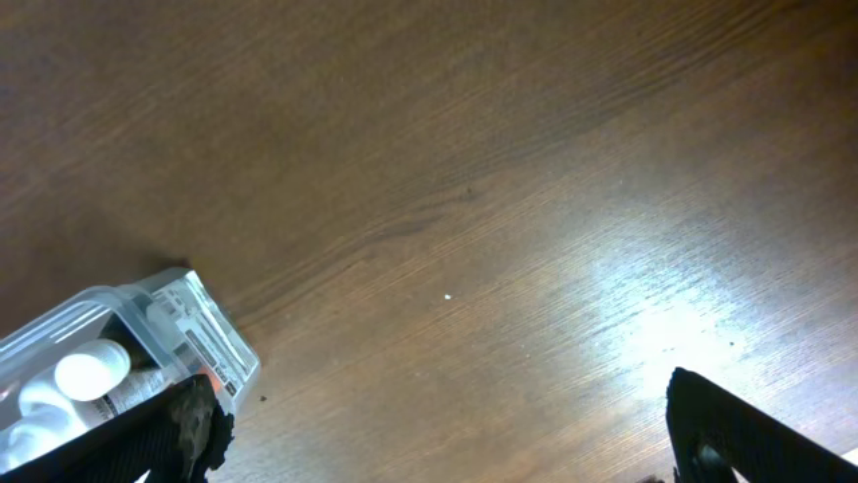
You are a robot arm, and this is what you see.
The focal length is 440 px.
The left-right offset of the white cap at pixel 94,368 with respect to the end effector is 18 cm left.
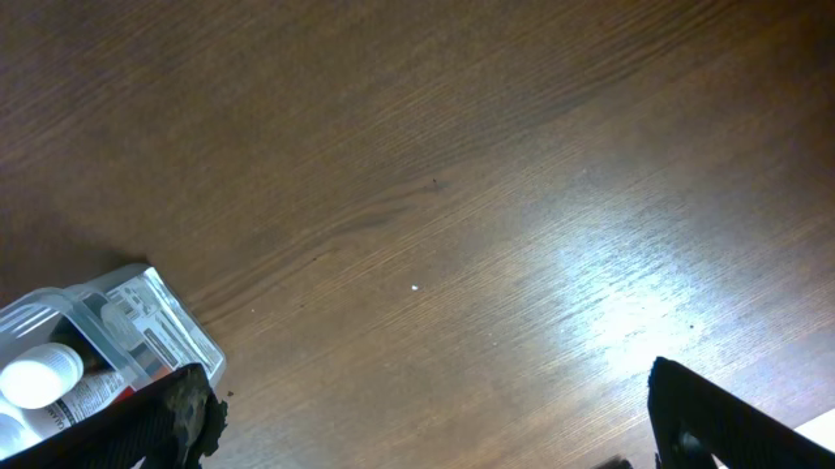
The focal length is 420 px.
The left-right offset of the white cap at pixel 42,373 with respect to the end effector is 20 cm left.
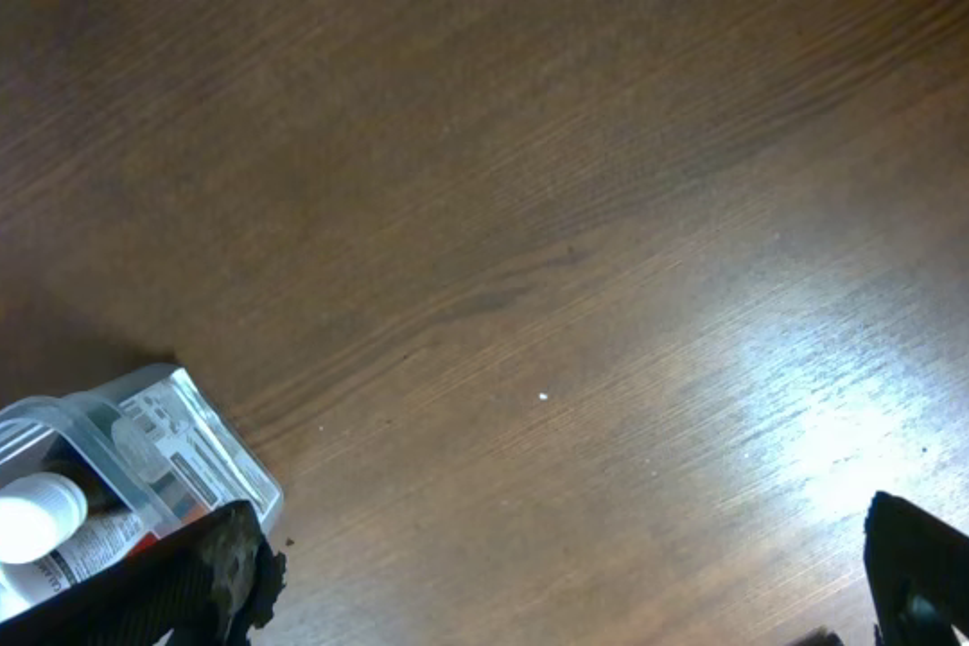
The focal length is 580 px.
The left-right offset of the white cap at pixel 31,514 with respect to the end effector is 20 cm left.
